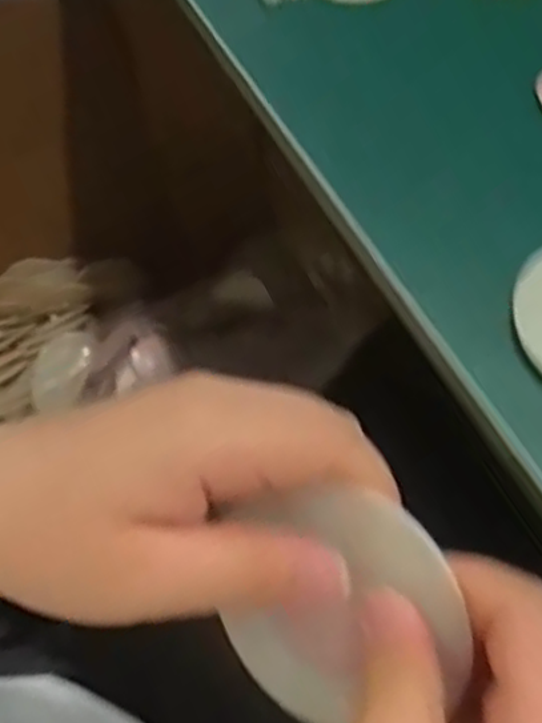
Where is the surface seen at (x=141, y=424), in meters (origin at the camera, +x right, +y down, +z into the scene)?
(-0.039, 0.018, 0.262)

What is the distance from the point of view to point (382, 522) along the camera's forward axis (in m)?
0.264

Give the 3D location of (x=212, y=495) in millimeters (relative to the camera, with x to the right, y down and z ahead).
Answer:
(-17, 39, 260)

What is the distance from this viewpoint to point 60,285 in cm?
101.3

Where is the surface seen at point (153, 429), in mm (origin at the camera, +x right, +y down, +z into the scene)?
(-35, 20, 259)

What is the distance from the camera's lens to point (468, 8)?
48.5 centimetres

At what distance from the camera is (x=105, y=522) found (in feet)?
0.847

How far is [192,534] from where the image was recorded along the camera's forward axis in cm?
25.8

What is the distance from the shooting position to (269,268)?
2.897 feet

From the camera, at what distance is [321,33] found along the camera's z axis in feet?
1.588

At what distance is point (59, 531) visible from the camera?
26.5 cm

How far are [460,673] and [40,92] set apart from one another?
0.863 m

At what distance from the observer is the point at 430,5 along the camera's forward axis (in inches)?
19.25

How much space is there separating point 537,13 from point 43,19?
1.783 feet

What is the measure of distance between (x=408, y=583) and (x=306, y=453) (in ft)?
0.158
